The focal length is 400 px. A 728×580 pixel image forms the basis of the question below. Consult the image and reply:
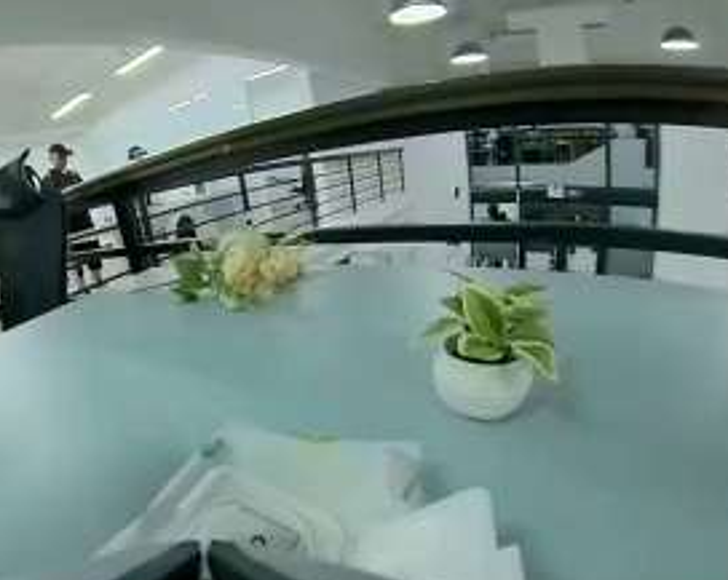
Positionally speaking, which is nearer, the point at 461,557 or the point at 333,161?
the point at 461,557

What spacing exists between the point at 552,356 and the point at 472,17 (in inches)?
250.31

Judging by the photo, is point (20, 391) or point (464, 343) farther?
point (20, 391)

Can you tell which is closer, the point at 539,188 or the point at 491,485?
the point at 491,485

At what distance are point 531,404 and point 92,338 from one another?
48.7cm

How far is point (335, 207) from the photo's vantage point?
5679 mm

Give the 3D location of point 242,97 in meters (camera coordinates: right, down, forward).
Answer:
(-1.493, -2.663, 5.165)

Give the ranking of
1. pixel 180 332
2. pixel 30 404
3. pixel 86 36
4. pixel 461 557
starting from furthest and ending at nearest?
pixel 86 36 > pixel 180 332 > pixel 30 404 > pixel 461 557

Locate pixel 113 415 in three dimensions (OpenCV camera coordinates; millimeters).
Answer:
(-193, 99, 265)

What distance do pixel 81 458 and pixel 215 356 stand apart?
0.550 ft

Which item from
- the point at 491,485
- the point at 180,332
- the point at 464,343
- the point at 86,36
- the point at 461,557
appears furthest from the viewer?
the point at 86,36

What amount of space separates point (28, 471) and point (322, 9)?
538.5 centimetres

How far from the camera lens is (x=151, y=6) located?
2.618 metres

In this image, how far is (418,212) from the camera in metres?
6.818

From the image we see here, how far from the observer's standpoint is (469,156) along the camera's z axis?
21.853 feet

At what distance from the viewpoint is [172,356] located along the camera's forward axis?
369 millimetres

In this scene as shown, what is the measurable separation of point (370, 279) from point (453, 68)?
6.341 meters

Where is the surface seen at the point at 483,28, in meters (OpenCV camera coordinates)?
(1.771, -3.475, 5.305)

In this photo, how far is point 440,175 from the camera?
264.16 inches

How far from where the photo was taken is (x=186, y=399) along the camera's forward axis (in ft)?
0.947

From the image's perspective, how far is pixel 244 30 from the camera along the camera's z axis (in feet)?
11.892

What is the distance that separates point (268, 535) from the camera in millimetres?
128

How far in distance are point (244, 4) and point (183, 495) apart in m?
4.438
